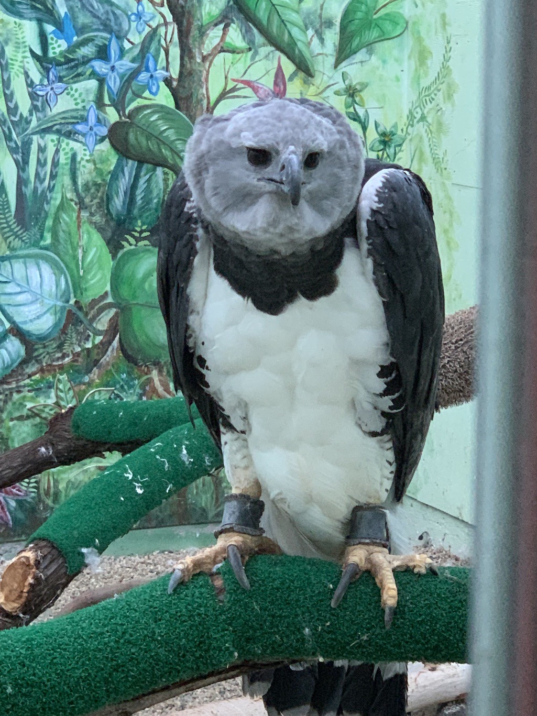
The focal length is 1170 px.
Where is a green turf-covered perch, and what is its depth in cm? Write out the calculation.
Position in the image: (129, 491)
Edge pixels: (29, 540), (208, 434)
Size in the image = √((208 − 29)² + (540 − 434)²) = 208 px
Physical size ≈ 28.0 cm
Depth = focal length × physical size ÷ size in the image = 1170 × 28.0 ÷ 208 = 157.5 cm
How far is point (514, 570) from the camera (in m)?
0.603
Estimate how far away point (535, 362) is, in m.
0.593
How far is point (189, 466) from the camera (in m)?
1.631
